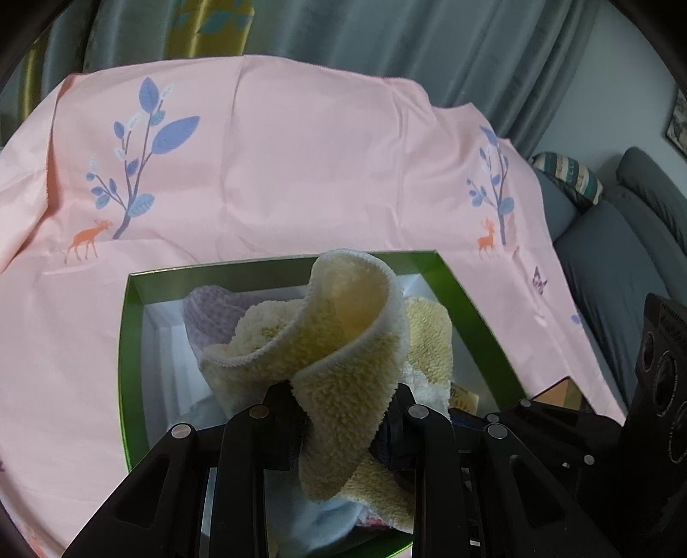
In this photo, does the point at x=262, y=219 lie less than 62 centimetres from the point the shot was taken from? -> Yes.
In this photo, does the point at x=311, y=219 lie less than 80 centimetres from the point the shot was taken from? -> Yes.
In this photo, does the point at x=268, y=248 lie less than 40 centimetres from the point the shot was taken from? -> Yes.
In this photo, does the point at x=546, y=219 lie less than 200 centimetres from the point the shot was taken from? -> Yes.
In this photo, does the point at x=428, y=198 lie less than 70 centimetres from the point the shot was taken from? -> Yes.
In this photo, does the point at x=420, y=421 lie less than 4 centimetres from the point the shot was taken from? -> No.
